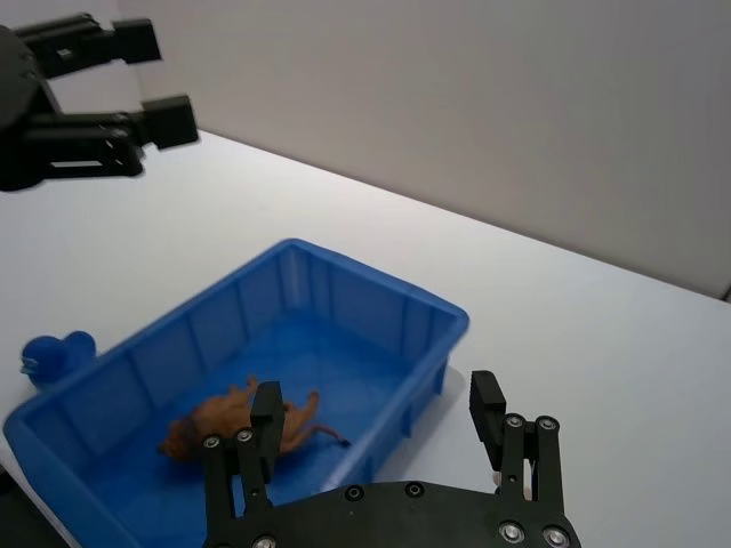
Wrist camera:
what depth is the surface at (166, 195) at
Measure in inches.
24.0 inches
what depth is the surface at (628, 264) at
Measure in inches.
19.4 inches
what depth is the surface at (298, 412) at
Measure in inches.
12.0 inches
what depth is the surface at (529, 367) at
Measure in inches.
14.9 inches
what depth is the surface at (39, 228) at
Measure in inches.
21.3 inches
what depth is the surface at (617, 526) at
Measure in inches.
10.8 inches
